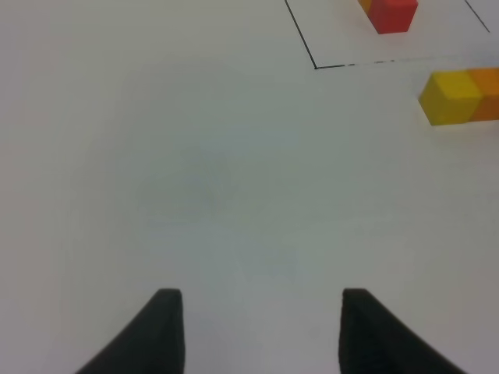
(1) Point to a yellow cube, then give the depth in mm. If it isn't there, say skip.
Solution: column 449, row 97, 476mm
